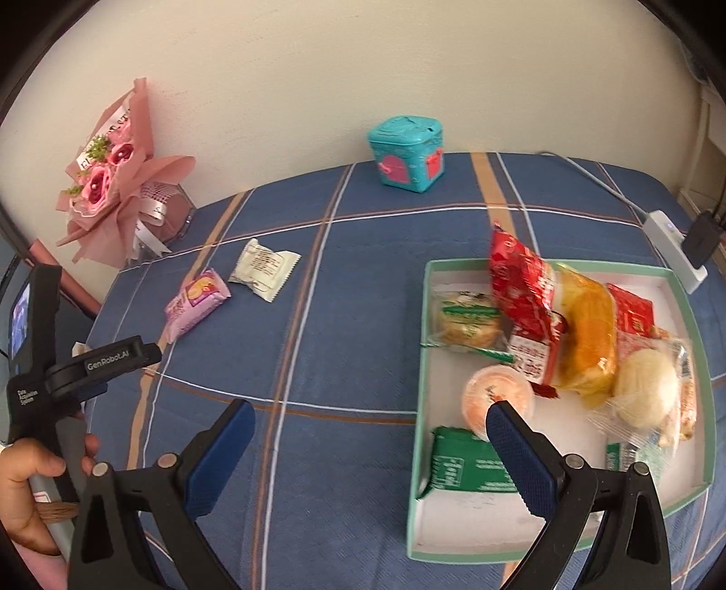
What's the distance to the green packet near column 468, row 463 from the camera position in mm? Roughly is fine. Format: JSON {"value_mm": 152}
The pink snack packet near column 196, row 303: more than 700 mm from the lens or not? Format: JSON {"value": false}
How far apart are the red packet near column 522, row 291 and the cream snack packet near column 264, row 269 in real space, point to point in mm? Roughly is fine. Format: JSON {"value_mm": 268}
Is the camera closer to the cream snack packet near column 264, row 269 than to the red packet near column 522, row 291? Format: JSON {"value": false}
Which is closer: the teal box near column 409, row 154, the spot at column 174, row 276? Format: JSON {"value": "teal box near column 409, row 154"}
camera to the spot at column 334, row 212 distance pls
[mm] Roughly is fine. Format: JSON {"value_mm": 351}
